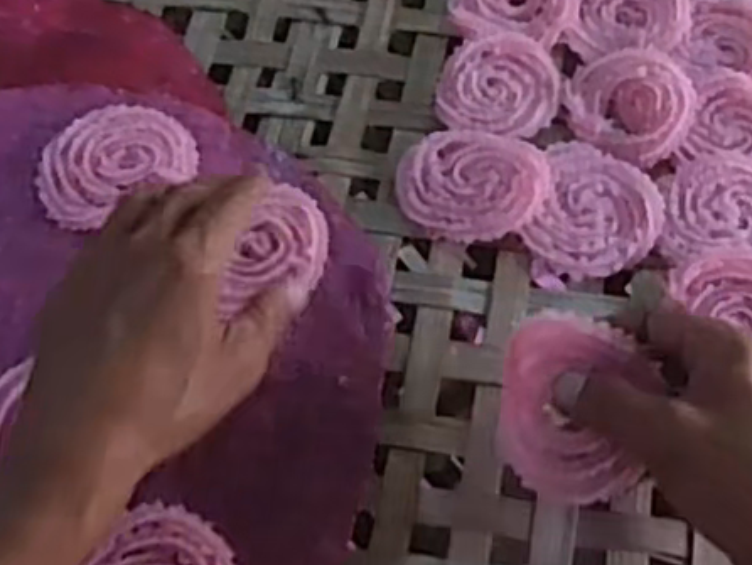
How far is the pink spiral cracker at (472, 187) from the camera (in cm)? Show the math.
Edge pixels: (394, 187), (551, 187)
Real span ≈ 8.4 cm
Span in pixels = 551 - 394 = 157 px
Focal length ≈ 1040 px
Distance = focal length * real span / span in pixels = 1040 * 8.4 / 157 = 55.6 cm
